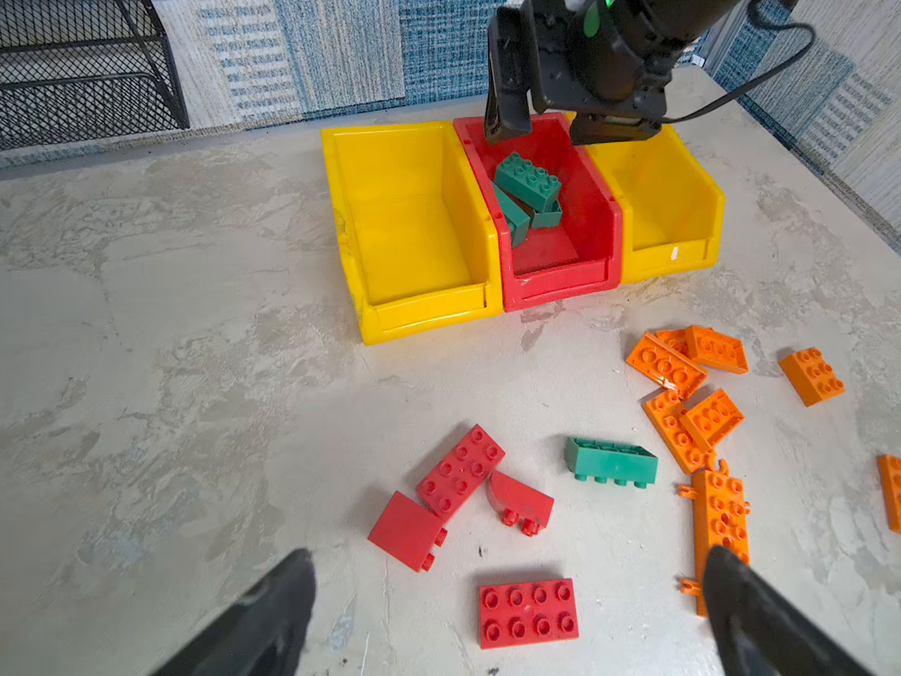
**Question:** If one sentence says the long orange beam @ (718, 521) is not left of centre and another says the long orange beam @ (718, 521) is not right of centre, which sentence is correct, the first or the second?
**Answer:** The first

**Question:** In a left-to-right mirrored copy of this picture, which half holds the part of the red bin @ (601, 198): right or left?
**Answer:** Left

